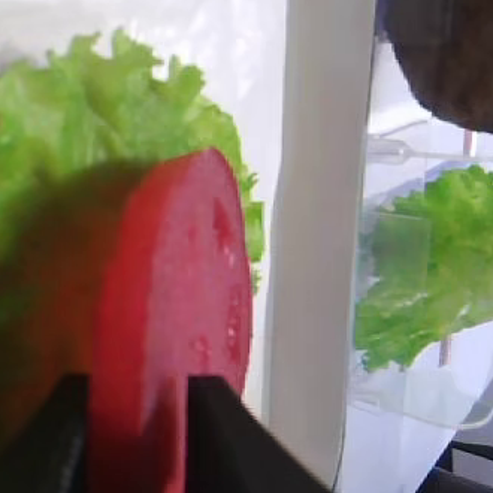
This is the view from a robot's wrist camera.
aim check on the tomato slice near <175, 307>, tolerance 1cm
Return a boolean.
false
